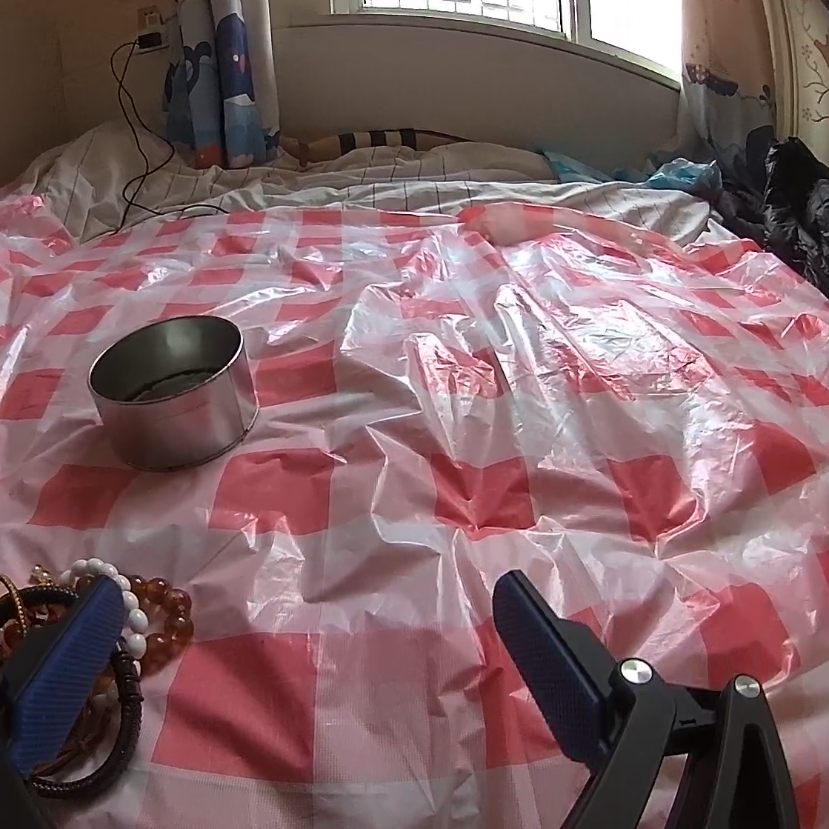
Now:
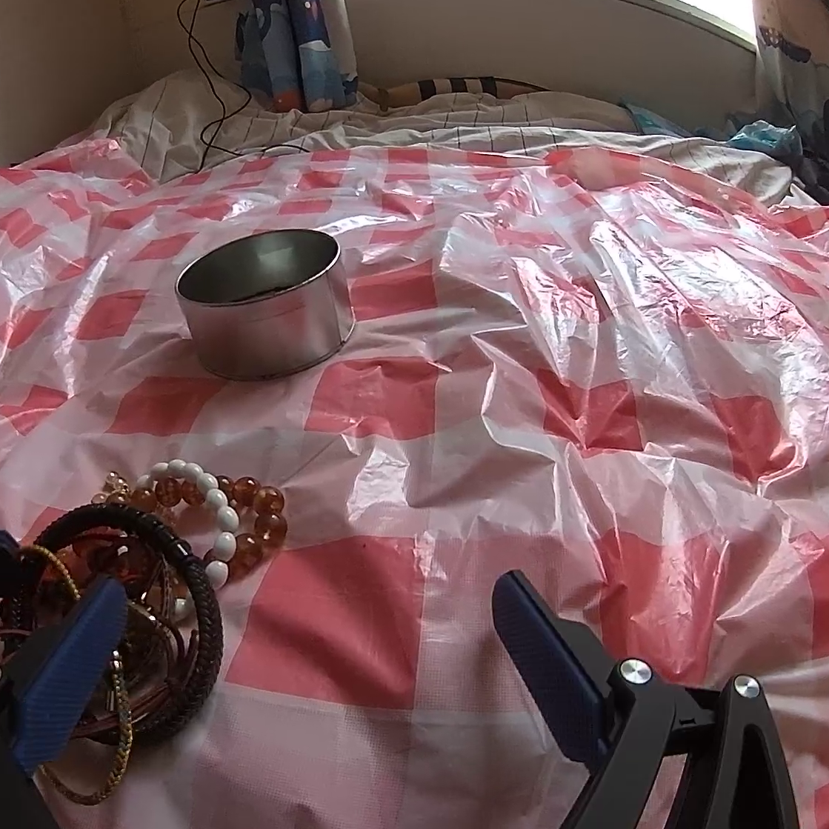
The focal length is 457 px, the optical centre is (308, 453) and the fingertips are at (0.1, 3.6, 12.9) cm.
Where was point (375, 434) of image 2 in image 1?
[273, 530]
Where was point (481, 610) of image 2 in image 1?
[370, 695]
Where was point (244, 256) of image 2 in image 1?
[153, 343]
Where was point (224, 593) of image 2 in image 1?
[142, 682]
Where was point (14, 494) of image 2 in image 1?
out of view
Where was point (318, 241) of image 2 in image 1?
[223, 327]
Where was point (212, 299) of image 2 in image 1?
[121, 394]
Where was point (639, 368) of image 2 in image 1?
[534, 443]
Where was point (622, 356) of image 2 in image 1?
[517, 432]
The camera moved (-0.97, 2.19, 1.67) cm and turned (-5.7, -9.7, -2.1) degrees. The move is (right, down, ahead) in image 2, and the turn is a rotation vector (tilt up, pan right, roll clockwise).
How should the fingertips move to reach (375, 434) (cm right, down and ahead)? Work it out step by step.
In image 1: (273, 530)
Lens distortion: small
With the camera's turn undone = (273, 530) rotated by (5.7, 9.7, 2.1) degrees = (349, 484)
Parallax in y = 484 - 434 = 50 px
Pixels from centre = 484 - 453 = 31 px
Depth = (focal length * move down - pixels from centre * move ahead) / parallax = (457 * 2.19 - 31 * 1.67) / 50 = (1000.83 - 51.77) / 50 = 949.06 / 50 = 19.0 cm
Right of the camera = (x - centre x) * depth / focal length = (375 - 308) * 19.0 / 457 = 2.8 cm
Down from the camera = (y - centre y) * depth / focal length = (434 - 453) * 19.0 / 457 = -0.8 cm
Offset = (right, down, depth) - fingertips = (2.8, -0.8, 19.0) - (0.1, 3.6, 12.9) = (2.7, -4.4, 6.1) cm
Would closing now pinch that exact spot? no
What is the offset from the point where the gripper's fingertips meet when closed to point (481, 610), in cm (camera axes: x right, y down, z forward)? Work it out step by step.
In image 1: (370, 695)
Lens distortion: too large to triangulate
Depth: about 11.7 cm
Right of the camera: about 4.9 cm
Down from the camera: about 4.4 cm
Offset = (right, down, depth) - fingertips = (4.9, 4.4, 11.7) - (0.1, 3.6, 12.9) = (4.8, 0.8, -1.2) cm
Would closing now pinch that exact spot? maybe
